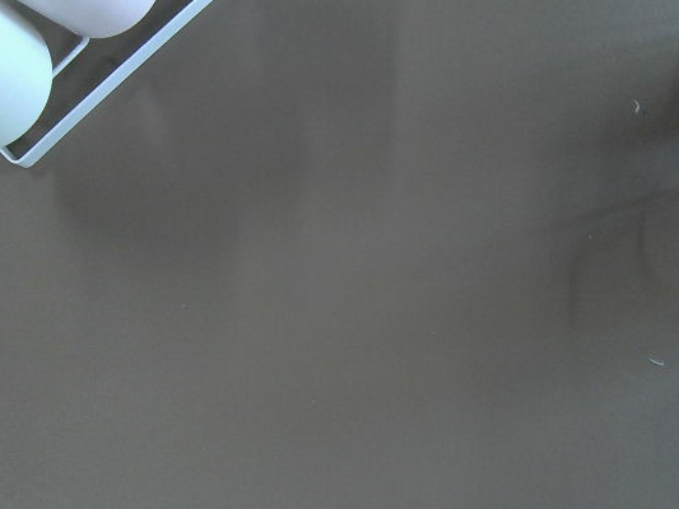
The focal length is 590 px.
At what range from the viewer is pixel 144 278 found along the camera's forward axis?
365 millimetres

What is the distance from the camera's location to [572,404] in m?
0.374

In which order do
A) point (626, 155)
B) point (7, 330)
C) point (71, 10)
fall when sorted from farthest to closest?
point (626, 155)
point (7, 330)
point (71, 10)

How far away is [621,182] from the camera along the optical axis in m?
0.382

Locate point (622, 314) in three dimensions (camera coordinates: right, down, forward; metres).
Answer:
(0.180, 0.039, 0.379)

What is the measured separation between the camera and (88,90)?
36.6 centimetres

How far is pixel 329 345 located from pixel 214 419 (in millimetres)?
84

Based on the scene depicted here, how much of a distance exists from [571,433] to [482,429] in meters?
0.057

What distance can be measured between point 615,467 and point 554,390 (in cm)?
6.4

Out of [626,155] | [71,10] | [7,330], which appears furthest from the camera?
[626,155]

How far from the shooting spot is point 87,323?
0.362m

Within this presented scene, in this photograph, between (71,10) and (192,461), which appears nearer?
(71,10)

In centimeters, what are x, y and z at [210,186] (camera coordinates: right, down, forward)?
(-8.0, -4.2, 37.0)

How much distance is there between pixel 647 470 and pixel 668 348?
3.12 inches

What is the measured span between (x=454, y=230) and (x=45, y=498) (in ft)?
0.992

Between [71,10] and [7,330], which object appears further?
[7,330]

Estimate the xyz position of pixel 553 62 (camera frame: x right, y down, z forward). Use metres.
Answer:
(0.136, -0.122, 0.383)

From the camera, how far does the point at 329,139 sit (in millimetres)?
375

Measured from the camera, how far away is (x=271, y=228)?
37.0 cm

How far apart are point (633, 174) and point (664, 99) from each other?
0.053 metres

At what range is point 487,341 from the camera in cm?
37.4

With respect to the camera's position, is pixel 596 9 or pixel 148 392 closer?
pixel 148 392

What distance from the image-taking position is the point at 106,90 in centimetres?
36.6
